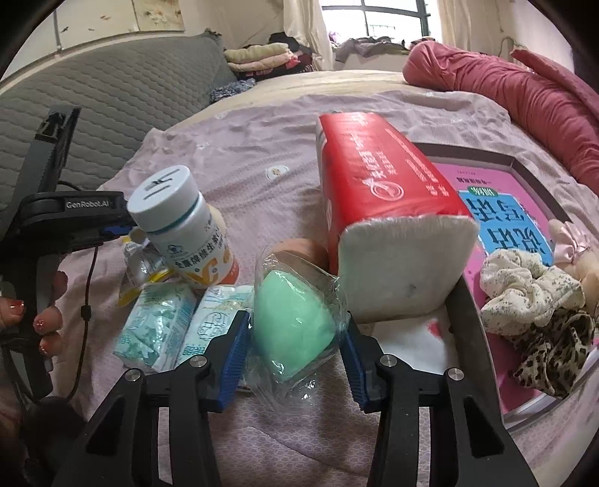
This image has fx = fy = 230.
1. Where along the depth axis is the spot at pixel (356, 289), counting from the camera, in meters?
Roughly 0.118 m.
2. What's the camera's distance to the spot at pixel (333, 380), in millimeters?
About 123 mm from the camera.
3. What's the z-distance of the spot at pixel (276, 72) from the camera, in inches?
It's about 54.2 in away.
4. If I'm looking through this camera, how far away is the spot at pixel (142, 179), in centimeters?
I'd say 40.4 cm.
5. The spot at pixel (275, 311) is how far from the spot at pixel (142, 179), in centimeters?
48.3 cm
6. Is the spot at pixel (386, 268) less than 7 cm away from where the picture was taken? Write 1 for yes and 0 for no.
0
